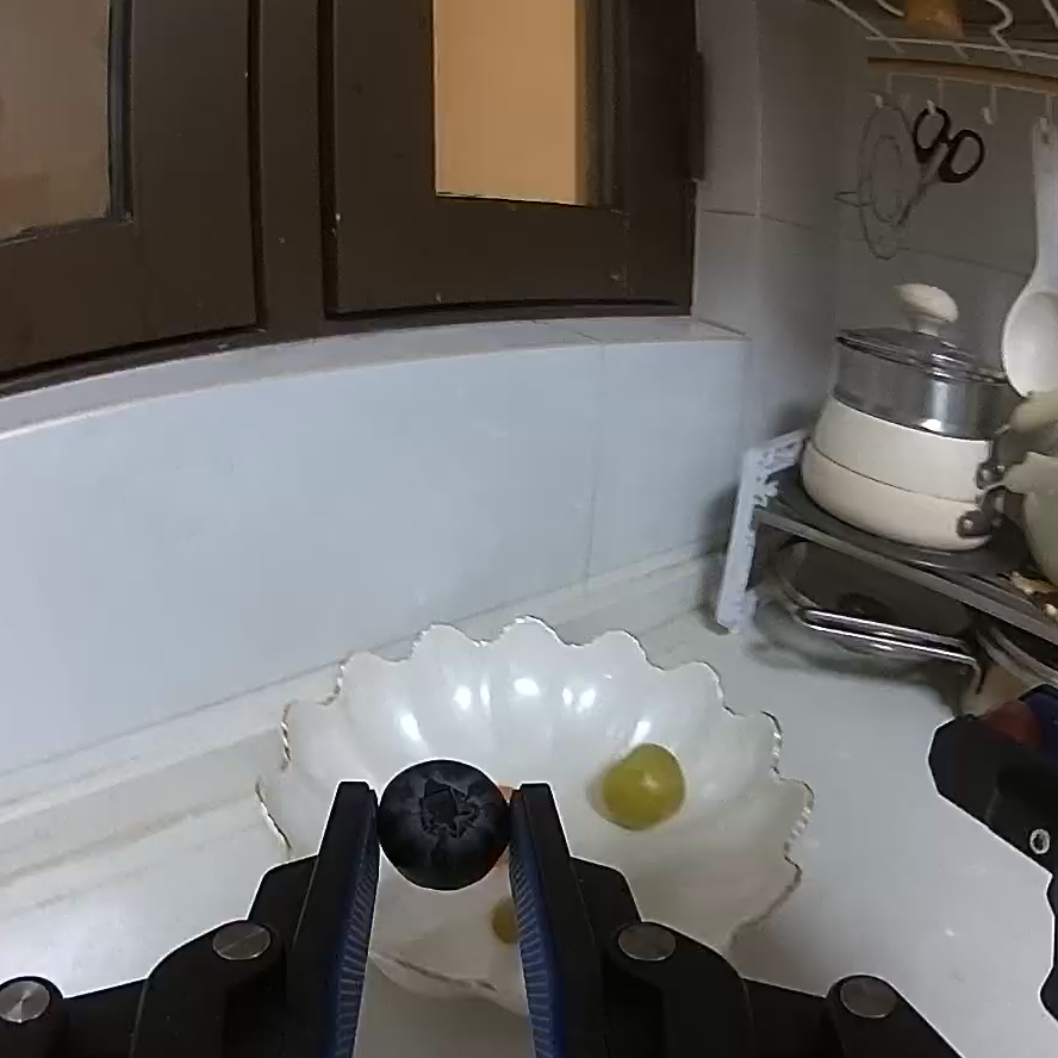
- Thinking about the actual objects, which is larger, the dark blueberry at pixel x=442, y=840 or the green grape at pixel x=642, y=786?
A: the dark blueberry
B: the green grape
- B
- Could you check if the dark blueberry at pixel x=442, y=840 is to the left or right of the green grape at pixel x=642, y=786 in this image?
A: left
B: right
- A
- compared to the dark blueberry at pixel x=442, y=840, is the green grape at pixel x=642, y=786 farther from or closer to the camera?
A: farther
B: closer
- A
